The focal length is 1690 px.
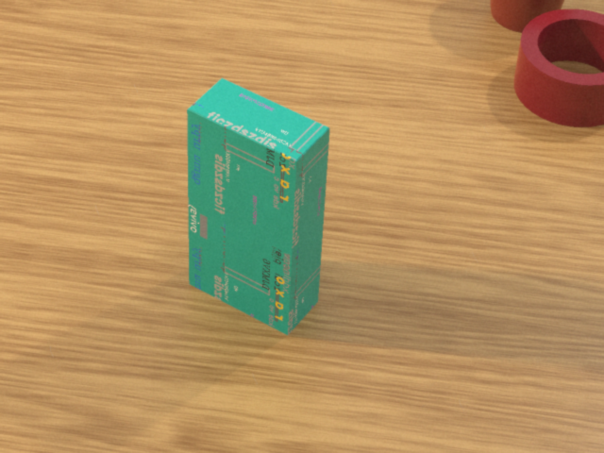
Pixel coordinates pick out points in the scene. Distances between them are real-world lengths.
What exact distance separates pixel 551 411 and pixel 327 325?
0.182 metres

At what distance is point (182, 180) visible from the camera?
4.588 ft

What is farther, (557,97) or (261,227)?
(557,97)

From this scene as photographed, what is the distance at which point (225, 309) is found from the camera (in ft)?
4.263

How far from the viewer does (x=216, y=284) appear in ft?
4.247

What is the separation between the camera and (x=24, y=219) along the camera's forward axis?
1359 millimetres

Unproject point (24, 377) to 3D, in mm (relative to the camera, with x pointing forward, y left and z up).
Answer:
(1244, 205, -111)

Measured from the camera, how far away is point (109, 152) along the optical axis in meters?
1.419

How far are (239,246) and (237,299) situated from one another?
2.30 inches

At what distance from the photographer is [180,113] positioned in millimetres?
1457

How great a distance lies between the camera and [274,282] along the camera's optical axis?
1.251 metres

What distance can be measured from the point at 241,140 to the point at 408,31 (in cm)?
41.8

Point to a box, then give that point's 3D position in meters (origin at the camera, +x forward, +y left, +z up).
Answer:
(256, 204), at (1.208, 0.033, 0.016)

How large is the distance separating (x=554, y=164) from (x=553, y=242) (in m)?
0.093

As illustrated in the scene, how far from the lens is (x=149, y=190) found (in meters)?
1.389

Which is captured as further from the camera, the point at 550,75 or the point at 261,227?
the point at 550,75

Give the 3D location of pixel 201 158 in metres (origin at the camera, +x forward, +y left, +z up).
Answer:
(1.212, 0.072, 0.049)

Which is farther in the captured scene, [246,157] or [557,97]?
[557,97]
